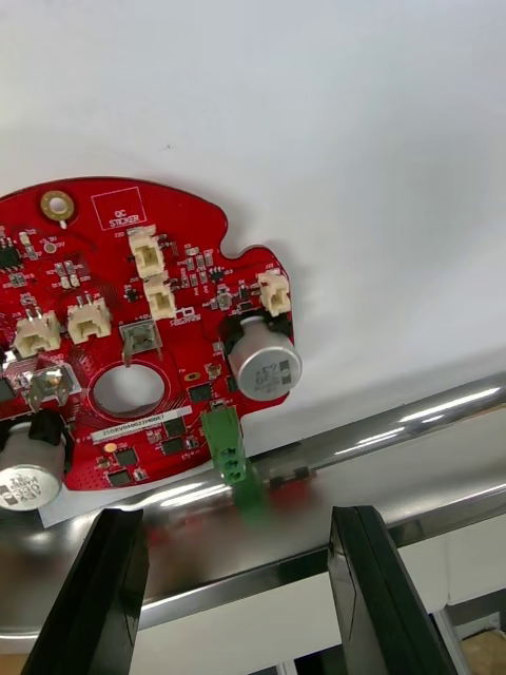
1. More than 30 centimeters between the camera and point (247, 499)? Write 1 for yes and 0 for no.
0
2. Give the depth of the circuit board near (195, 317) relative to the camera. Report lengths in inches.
Around 3.9 inches.
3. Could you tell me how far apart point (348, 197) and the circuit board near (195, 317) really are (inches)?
They're about 1.9 inches apart.
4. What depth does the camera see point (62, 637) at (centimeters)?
Maybe 6.8 centimeters.
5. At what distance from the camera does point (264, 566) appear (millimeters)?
Somewhere near 113 millimeters.
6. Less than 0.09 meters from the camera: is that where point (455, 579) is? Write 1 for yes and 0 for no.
0
